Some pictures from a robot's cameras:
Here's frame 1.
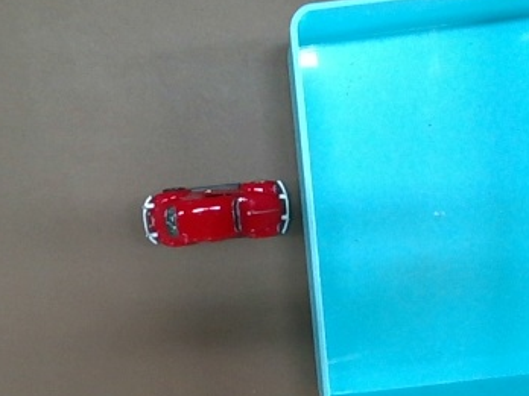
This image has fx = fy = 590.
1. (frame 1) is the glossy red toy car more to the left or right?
Left
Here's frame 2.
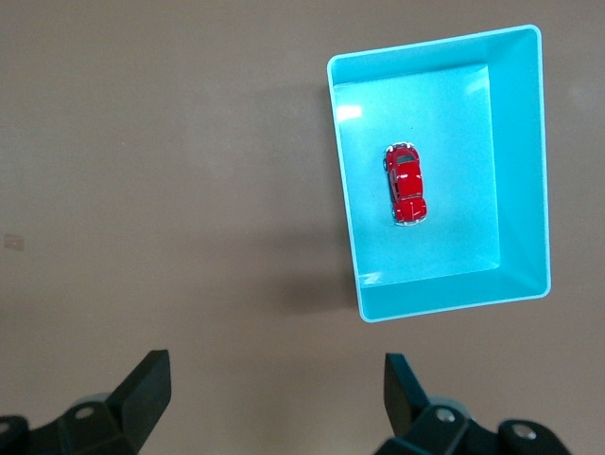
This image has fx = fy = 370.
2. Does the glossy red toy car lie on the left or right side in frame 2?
Right
